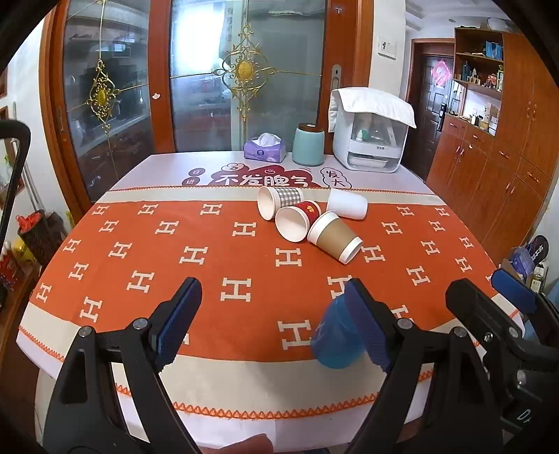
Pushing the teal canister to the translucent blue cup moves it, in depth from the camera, closer
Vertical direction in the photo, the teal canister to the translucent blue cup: down.
